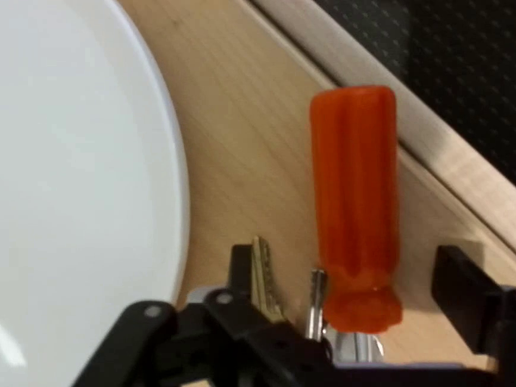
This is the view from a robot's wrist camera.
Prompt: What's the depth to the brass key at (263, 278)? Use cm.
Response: 18.1 centimeters

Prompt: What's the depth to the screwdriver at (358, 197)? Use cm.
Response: 15.5 centimeters

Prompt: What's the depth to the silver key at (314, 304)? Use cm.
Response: 17.8 centimeters

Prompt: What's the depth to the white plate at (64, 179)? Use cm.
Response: 21.6 centimeters

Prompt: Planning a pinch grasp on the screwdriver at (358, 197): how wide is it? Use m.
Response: 0.030 meters

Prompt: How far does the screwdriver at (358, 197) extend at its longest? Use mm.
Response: 89 millimeters

